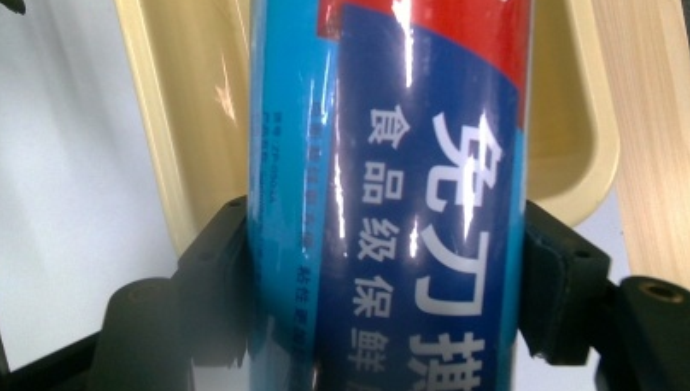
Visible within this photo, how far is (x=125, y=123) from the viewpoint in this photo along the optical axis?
0.279 meters

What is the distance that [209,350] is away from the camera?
7.2 centimetres

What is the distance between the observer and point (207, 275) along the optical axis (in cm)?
6.9

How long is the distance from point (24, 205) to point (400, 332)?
0.332 m

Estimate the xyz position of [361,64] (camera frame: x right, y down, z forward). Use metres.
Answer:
(0.003, -0.023, 0.064)

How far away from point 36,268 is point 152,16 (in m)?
0.252

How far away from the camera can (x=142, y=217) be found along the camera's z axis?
28.3cm

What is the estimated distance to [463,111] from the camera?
66 millimetres

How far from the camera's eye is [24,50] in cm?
27.3

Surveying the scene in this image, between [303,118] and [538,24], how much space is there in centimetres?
12.5

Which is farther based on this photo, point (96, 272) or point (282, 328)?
point (96, 272)

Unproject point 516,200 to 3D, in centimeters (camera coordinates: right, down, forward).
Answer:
(3.4, 0.1, 7.3)

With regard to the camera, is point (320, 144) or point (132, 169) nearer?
point (320, 144)

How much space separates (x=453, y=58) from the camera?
0.211ft

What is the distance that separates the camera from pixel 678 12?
1.027 ft

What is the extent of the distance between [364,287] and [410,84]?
0.036 m

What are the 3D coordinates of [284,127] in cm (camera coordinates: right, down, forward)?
(-1.1, -1.3, 6.9)

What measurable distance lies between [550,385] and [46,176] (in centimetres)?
43.1

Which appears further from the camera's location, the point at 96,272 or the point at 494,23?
the point at 96,272

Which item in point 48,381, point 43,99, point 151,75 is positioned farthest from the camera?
point 43,99

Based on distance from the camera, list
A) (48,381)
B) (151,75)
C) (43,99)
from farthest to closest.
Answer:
1. (43,99)
2. (151,75)
3. (48,381)

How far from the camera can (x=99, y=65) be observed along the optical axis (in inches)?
10.86

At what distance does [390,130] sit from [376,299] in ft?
0.098
